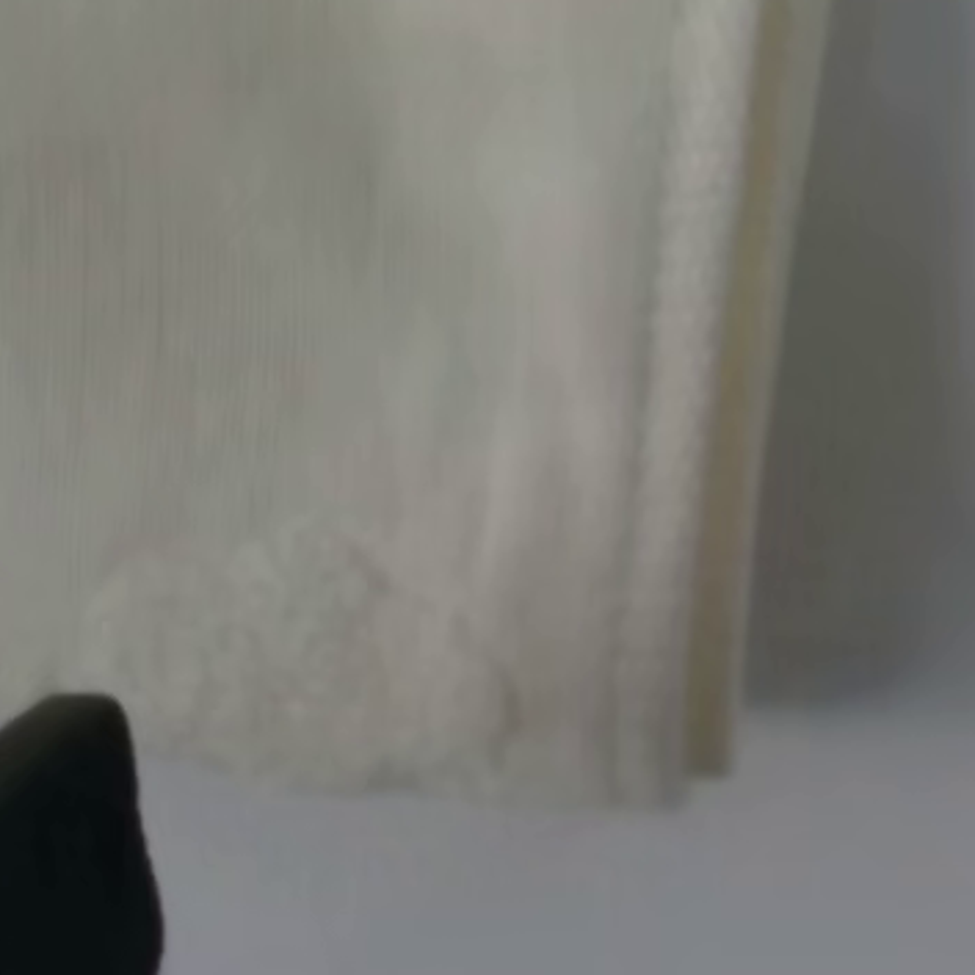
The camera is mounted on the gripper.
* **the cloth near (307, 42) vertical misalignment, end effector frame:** 0.038 m up.
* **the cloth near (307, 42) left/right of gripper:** Left.
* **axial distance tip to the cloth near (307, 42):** 0.053 m.
